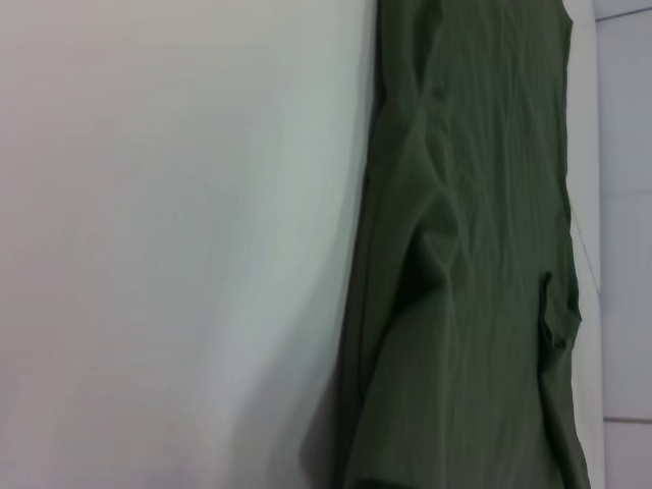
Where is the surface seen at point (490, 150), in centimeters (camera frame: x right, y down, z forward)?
(11.4, -6.6, 41.6)

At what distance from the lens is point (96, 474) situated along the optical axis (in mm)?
122

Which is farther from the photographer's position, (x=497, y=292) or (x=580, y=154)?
(x=580, y=154)

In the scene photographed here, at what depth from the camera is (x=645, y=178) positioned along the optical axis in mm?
1050

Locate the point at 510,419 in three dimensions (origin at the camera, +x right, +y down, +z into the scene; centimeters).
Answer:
(12.6, 11.2, 41.1)

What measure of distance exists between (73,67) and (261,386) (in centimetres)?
9.5

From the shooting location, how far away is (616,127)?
1113mm

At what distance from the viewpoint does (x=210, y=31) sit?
164mm

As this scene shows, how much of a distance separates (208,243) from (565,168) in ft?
2.005

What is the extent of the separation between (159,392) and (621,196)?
107.3 cm

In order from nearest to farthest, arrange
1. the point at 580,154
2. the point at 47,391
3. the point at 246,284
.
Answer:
the point at 47,391
the point at 246,284
the point at 580,154

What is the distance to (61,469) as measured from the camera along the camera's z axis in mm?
115

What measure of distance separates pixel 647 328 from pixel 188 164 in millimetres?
961

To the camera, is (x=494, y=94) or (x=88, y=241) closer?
(x=88, y=241)

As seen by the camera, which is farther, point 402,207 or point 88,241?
point 402,207

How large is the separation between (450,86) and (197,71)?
0.724 feet

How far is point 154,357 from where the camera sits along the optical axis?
13.8 centimetres

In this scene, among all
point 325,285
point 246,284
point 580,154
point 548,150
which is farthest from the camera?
point 580,154

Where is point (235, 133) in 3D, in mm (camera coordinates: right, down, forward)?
(-23, -32, 171)

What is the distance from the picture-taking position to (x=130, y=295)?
0.438 feet

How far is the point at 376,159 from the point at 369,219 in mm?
26

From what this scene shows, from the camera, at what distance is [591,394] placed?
816 mm

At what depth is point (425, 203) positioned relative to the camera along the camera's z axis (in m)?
0.243
